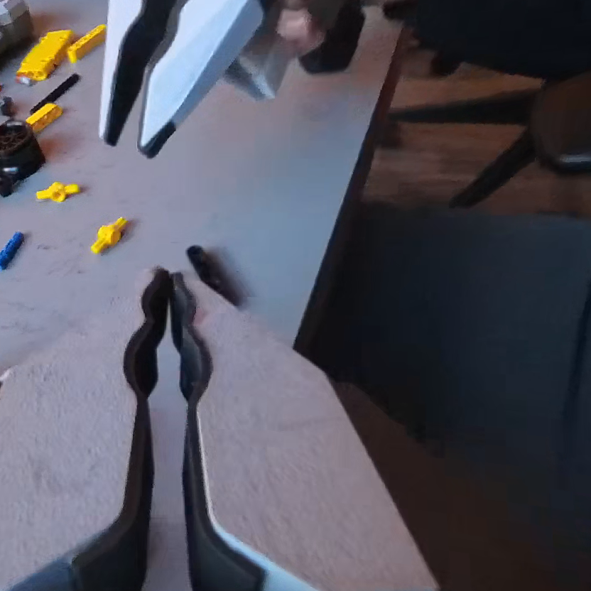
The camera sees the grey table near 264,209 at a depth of 27.6 cm.
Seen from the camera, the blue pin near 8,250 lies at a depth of 26.0 cm.
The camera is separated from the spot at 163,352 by 22.1 cm.
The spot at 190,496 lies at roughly 7.4 cm from the camera.
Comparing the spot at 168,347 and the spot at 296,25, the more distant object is the spot at 296,25.
